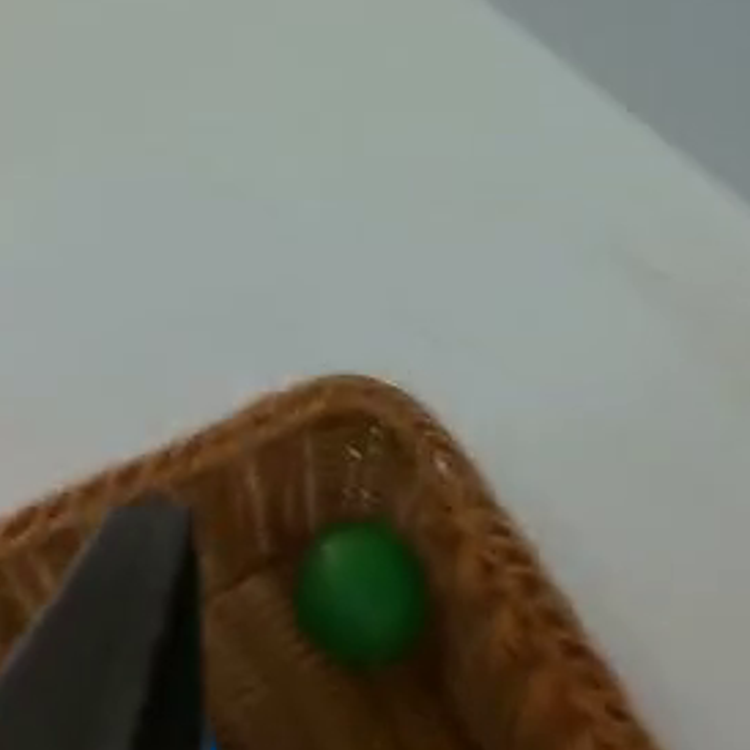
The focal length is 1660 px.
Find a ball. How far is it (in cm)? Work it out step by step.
Location: (357, 589)
Opposite edges: (348, 522), (372, 668)
Span in pixels = √((372 - 348)² + (668 - 522)²) = 148 px
Physical span ≈ 4.6 cm
Distance from the camera = focal length × physical span / span in pixels = 1660 × 4.6 / 148 = 51.6 cm
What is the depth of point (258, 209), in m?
0.677
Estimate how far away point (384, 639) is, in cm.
52.6
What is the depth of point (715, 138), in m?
0.688
